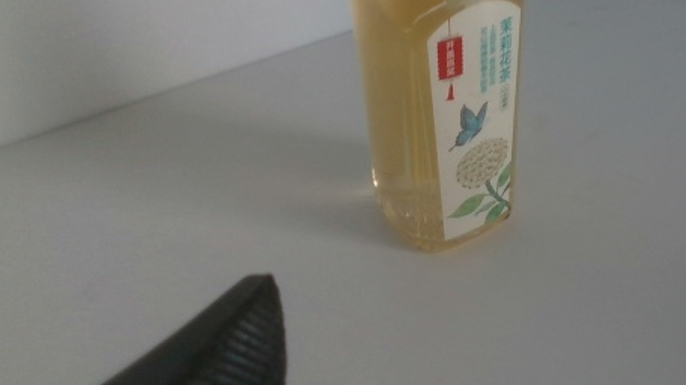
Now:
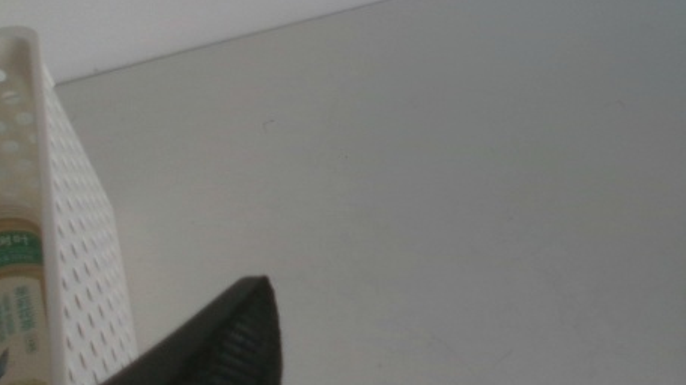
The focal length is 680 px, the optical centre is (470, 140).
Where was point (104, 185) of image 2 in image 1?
out of view
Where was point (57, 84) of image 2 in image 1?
out of view
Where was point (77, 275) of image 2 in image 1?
out of view
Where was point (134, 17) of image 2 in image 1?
out of view
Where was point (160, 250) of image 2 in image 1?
out of view
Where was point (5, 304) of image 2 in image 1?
out of view
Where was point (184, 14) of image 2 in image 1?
out of view
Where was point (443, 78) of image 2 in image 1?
[158, 235]
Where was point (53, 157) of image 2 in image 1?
out of view
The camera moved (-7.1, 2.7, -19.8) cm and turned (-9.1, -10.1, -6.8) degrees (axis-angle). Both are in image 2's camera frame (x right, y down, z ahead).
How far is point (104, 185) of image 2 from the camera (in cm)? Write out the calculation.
Same point in image 1: out of view, so can't triangulate
Depth by eye ~ 49.2 cm
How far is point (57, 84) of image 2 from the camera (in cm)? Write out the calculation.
Same point in image 1: out of view, so can't triangulate
Depth by eye ~ 57.1 cm
